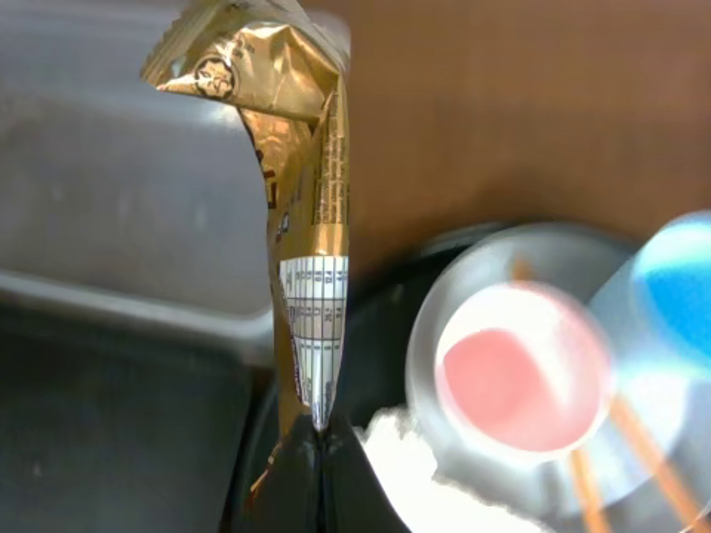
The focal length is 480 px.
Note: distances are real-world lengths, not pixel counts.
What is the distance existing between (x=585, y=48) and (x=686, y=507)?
0.34m

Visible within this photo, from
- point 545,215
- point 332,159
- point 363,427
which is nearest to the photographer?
point 332,159

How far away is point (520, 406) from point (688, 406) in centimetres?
14.3

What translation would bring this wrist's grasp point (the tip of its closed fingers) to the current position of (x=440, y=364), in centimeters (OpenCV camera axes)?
(4.7, 1.3, 13.7)

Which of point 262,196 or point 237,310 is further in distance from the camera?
point 262,196

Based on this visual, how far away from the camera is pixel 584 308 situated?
321mm

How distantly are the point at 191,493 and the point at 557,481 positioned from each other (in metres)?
0.22

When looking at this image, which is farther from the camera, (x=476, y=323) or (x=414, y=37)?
(x=414, y=37)

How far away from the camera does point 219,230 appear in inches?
13.77

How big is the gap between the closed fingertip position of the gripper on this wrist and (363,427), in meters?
0.22

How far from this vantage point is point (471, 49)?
0.41 m

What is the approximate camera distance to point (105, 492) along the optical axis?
0.29m

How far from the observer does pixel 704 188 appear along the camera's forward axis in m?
0.36

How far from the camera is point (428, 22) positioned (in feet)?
1.38

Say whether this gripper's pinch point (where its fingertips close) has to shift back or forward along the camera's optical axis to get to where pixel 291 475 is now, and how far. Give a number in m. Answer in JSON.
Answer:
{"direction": "back", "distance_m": 0.028}

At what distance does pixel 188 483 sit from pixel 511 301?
22.0 cm

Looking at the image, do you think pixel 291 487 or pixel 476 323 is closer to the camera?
pixel 291 487

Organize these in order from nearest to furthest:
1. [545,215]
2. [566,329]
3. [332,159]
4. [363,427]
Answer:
[332,159] → [566,329] → [363,427] → [545,215]

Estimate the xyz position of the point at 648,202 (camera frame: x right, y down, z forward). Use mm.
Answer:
(211, -47, 358)

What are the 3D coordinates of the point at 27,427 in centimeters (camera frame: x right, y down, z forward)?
(-21.7, 10.6, 30.2)

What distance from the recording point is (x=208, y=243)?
346 mm

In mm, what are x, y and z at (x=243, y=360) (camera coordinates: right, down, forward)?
(-75, 62, 315)

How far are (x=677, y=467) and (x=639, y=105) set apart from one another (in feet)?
0.87

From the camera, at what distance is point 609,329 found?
271 mm

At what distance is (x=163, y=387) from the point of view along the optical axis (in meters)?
0.31

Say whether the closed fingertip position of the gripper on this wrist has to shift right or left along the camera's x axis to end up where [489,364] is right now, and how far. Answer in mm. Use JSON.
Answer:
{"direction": "right", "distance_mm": 70}

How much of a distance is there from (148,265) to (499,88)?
308 millimetres
